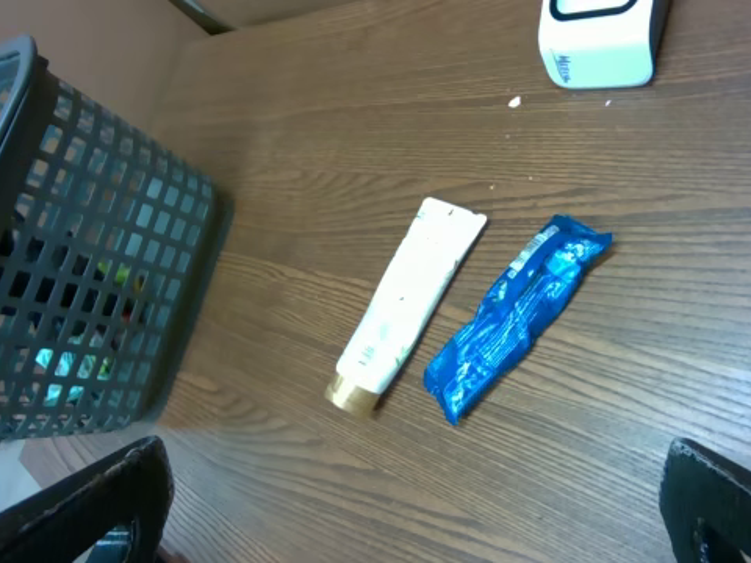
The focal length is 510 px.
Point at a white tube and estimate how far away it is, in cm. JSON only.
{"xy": [443, 232], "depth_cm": 47.5}
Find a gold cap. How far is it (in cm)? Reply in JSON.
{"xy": [352, 399], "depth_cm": 45.1}
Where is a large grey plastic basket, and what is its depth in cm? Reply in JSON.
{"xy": [71, 221], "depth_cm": 53.3}
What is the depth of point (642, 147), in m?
0.411
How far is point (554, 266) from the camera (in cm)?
39.2
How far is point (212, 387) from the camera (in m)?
0.625
